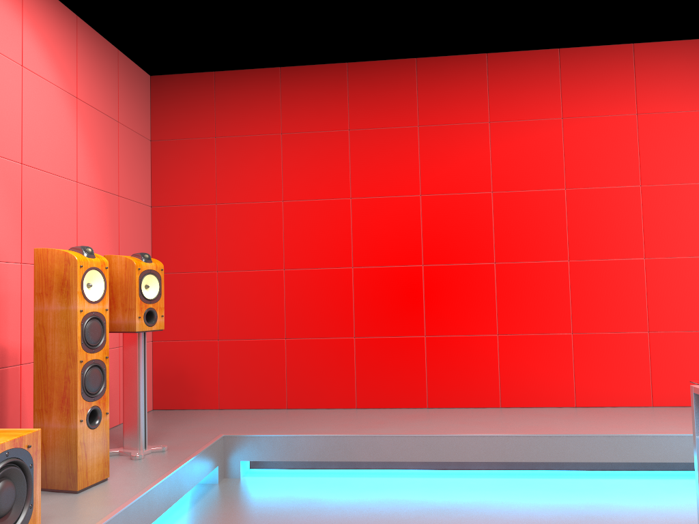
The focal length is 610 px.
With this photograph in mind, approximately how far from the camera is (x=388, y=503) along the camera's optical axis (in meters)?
3.05

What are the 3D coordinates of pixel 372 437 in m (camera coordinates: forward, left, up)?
(3.46, -0.13, -1.00)

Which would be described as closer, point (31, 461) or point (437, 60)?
point (31, 461)

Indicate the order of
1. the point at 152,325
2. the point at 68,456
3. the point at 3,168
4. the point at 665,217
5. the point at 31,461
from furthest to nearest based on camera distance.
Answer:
1. the point at 665,217
2. the point at 152,325
3. the point at 3,168
4. the point at 68,456
5. the point at 31,461

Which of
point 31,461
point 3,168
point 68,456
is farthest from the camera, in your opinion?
point 3,168

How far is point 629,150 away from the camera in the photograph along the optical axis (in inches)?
164

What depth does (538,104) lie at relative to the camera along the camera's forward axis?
4253 mm

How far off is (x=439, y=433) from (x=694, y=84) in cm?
295

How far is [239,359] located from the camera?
4.38m

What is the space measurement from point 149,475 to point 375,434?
49.9 inches

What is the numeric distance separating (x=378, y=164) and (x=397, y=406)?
1.73 meters

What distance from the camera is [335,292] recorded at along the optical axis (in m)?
4.34

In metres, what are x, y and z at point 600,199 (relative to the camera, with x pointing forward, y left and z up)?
(4.17, -1.73, 0.43)

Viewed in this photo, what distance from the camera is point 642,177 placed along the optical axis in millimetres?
4151

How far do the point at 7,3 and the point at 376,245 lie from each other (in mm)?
2578

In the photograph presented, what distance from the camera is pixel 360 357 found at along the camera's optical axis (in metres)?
4.29

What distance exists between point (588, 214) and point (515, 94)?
3.23ft

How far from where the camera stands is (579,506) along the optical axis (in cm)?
293

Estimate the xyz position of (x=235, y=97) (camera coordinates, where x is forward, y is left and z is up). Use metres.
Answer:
(4.49, 0.84, 1.22)

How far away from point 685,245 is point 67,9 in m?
4.17

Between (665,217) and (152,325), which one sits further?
(665,217)

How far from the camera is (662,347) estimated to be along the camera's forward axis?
4.08 m

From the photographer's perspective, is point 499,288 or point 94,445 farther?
point 499,288
